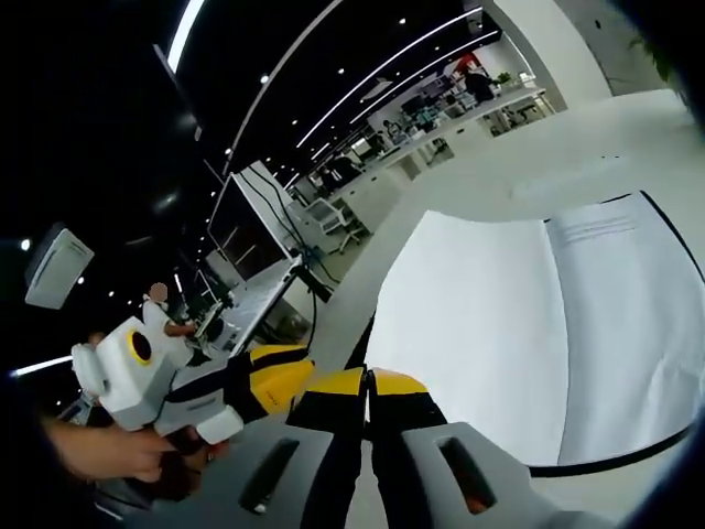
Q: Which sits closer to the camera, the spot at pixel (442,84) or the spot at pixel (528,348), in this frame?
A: the spot at pixel (528,348)
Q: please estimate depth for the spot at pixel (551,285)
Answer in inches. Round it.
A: 7 inches
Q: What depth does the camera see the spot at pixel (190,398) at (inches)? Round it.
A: 5 inches
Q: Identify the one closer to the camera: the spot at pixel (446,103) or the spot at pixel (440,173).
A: the spot at pixel (440,173)
